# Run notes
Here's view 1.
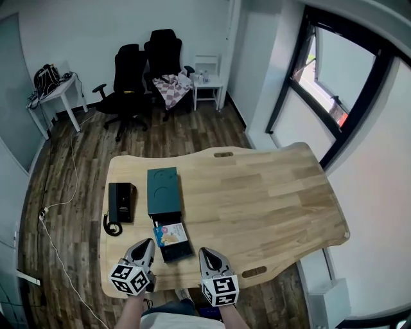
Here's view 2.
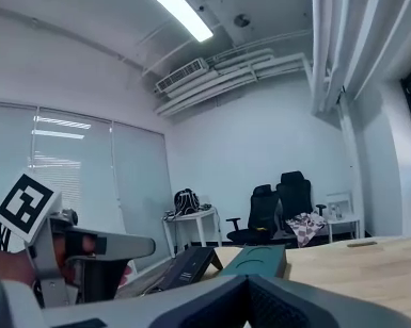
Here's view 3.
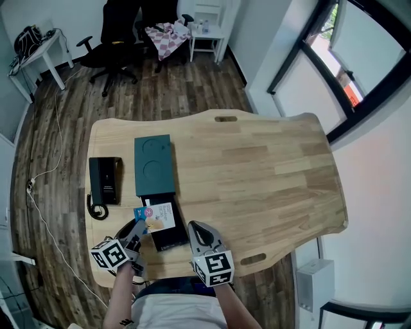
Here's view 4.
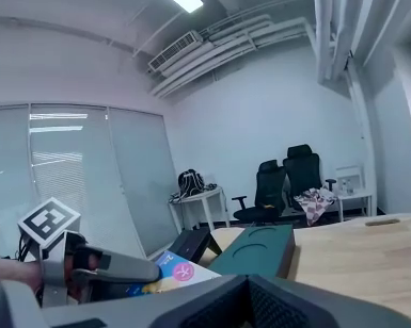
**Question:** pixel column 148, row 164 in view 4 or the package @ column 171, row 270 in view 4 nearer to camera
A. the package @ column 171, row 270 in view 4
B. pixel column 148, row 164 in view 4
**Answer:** A

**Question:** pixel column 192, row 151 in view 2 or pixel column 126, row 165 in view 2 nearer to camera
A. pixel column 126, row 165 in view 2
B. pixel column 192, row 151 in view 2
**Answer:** A

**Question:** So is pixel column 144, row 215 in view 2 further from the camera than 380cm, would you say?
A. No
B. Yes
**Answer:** A

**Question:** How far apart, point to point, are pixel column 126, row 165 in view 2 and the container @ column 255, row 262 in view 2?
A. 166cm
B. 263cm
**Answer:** B

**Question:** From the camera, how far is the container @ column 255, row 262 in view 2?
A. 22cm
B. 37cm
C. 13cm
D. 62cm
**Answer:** B

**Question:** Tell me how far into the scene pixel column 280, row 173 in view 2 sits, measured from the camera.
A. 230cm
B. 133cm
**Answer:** A

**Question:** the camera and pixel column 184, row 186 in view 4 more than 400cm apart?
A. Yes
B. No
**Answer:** B

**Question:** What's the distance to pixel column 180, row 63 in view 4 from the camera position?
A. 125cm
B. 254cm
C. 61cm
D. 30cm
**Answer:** B

